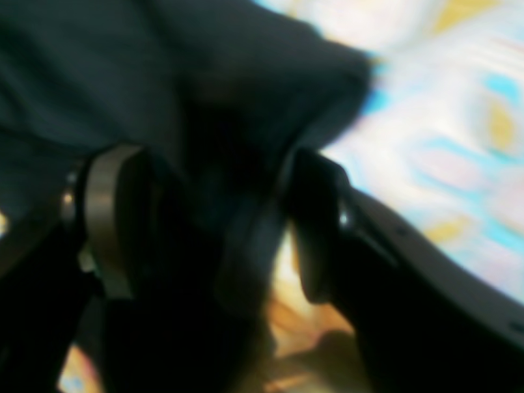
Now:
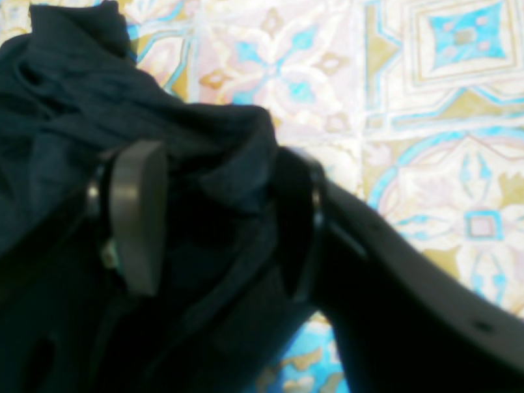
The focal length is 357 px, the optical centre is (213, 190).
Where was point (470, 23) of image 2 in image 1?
out of view
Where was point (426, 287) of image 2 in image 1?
on the gripper
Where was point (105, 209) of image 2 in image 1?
on the gripper
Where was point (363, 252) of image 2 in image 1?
on the gripper
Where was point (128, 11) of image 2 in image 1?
out of view
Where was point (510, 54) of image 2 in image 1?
out of view
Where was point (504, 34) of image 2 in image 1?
out of view
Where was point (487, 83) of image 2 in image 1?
out of view
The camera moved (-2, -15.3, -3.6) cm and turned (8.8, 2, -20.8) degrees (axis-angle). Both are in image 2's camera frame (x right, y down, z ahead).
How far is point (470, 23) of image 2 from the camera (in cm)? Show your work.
In image 1: out of view, so can't triangulate
Estimated depth: about 17.0 cm
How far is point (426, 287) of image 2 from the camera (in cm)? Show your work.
In image 1: it moves with the camera, so can't triangulate
Estimated depth: about 6.1 cm
